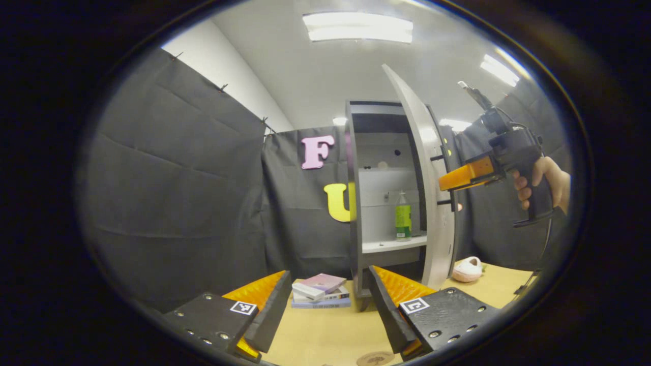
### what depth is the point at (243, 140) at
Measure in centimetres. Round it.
112 cm

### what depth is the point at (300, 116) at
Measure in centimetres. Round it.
312 cm

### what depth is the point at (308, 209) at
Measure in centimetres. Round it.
116 cm

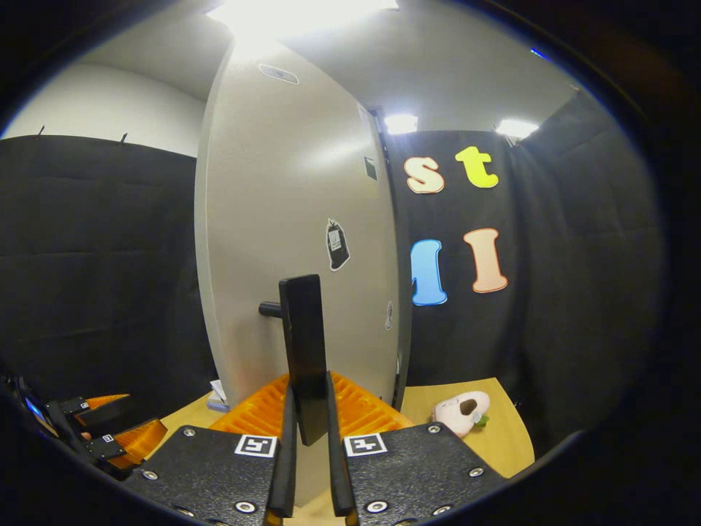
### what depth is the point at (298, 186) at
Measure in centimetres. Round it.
18 cm

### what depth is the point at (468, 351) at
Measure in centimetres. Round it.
85 cm

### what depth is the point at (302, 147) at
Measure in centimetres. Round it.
19 cm

